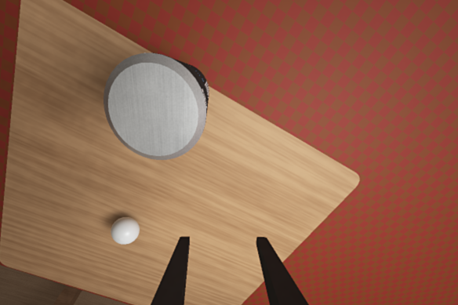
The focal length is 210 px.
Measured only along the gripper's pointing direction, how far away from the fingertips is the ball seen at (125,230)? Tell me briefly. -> Still 11.3 cm.
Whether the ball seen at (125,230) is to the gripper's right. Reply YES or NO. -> NO.
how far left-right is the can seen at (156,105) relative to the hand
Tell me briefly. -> Roughly 3.4 cm left.
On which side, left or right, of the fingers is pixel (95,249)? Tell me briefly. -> Easy: left.
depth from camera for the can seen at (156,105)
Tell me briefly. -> 10.4 cm or so.
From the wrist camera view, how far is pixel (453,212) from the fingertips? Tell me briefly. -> Something like 37.7 cm.
